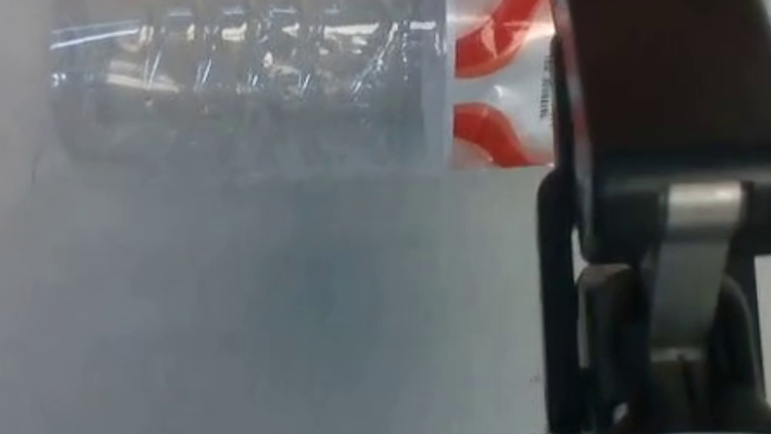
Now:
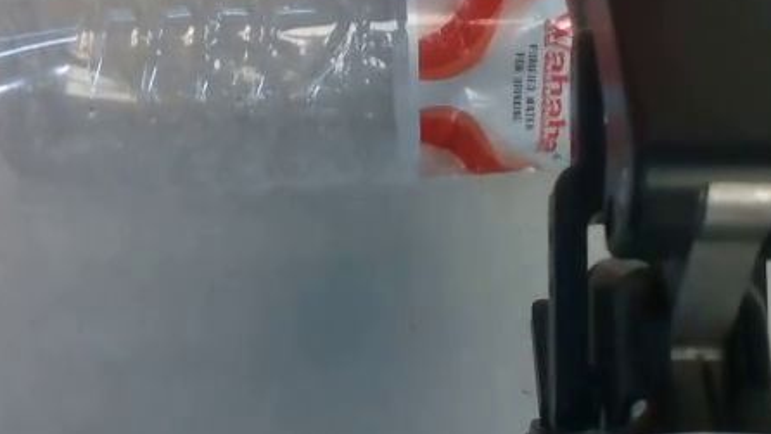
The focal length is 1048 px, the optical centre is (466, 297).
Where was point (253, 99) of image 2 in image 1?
[298, 93]
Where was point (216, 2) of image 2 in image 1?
[268, 1]
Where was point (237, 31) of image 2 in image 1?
[287, 29]
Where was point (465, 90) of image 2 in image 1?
[496, 88]
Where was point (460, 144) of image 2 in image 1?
[489, 139]
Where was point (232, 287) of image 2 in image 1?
[258, 272]
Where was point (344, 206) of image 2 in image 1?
[369, 196]
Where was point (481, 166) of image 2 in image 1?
[507, 160]
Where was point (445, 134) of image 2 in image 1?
[475, 129]
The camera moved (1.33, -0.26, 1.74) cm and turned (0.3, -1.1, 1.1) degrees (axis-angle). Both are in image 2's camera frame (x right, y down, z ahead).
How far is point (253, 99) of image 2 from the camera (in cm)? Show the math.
Same point in image 1: (298, 93)
Lens distortion: small
Without the rotation = (298, 93) rotated by (-0.3, 1.1, -1.1) degrees = (315, 102)
Parallax in x = 315 − 253 = 62 px
Pixels from centre = 315 − 466 = -151 px
Depth = (focal length × move right − pixels from centre × move ahead) / parallax = (1048 × 1.33 − (-151) × 1.74) / 62 = (1393.84 − (-262.74)) / 62 = 1656.58 / 62 = 26.7 cm
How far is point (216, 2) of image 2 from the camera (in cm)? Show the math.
Same point in image 1: (268, 1)
Lens distortion: small
Without the rotation = (268, 1) rotated by (-0.3, 1.1, -1.1) degrees = (283, 12)
Parallax in x = 283 − 216 = 67 px
Pixels from centre = 283 − 466 = -183 px
Depth = (focal length × move right − pixels from centre × move ahead) / parallax = (1048 × 1.33 − (-183) × 1.74) / 67 = (1393.84 − (-318.42)) / 67 = 1712.26 / 67 = 25.6 cm
